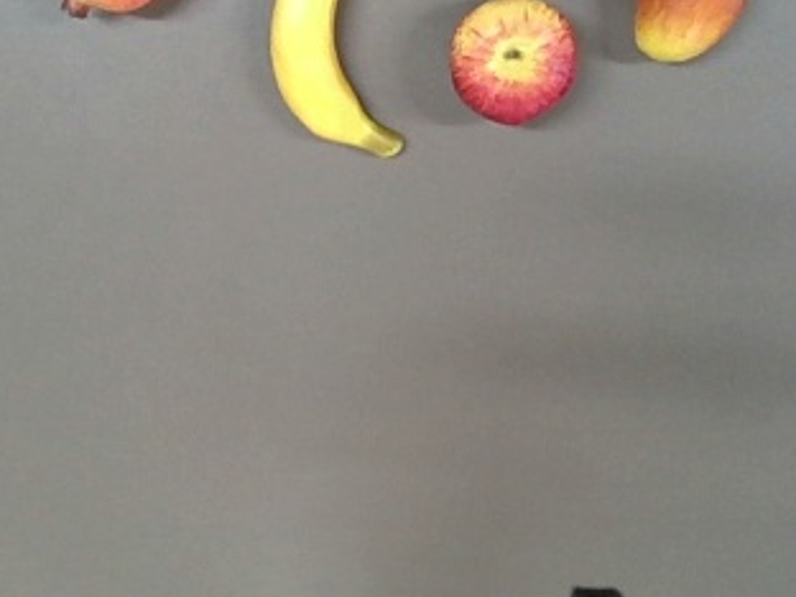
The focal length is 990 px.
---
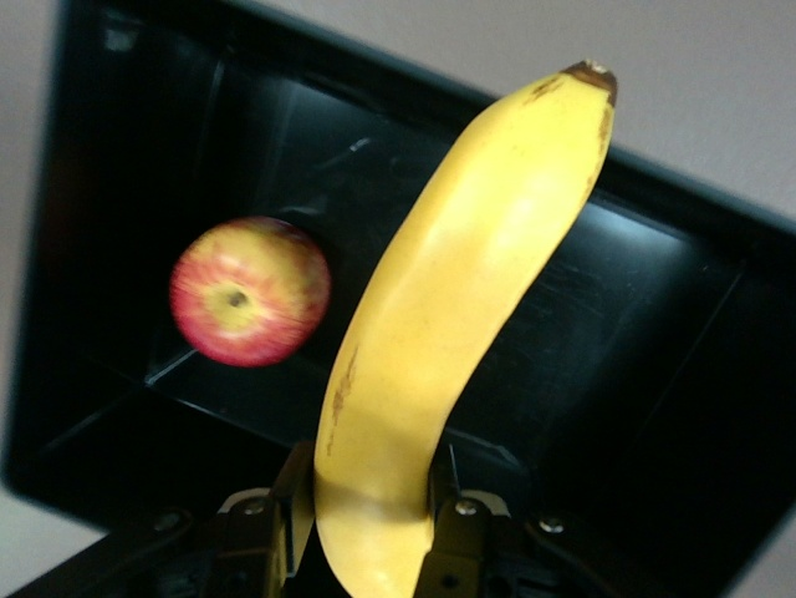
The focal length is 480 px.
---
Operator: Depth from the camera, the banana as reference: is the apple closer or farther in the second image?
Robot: farther
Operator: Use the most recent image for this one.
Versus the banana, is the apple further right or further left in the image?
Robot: left
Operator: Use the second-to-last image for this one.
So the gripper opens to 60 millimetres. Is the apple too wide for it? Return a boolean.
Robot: true
